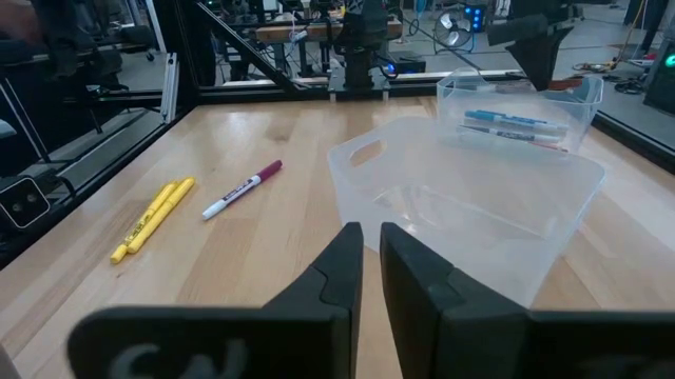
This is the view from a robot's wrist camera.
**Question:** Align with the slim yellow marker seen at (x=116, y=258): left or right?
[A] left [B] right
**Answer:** A

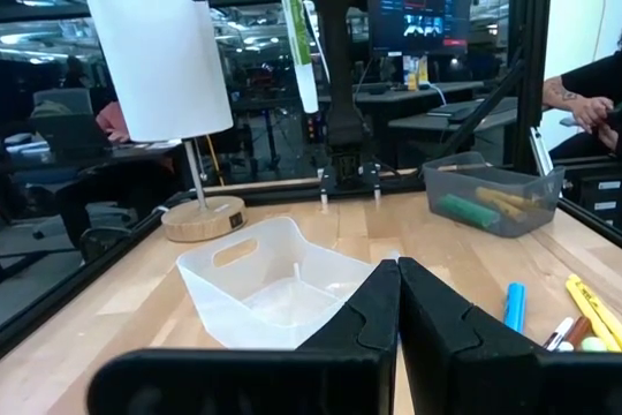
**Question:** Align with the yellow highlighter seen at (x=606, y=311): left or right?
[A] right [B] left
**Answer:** A

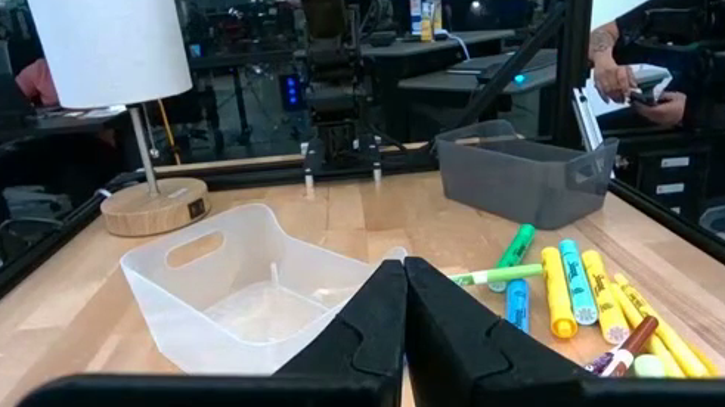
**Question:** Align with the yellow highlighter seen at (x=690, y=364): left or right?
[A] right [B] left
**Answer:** A

